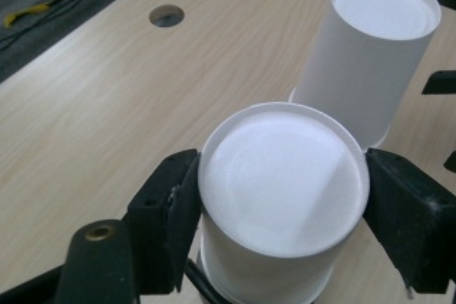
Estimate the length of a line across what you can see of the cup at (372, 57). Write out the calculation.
True size ~ 5.5 cm
Endpoints: (319, 33), (412, 76)
Size in pixels = sqrt((412 - 319)**2 + (76 - 33)**2) = 102 px
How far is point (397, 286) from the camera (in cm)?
27.3
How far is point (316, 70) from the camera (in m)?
0.178
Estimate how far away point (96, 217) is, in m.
0.297
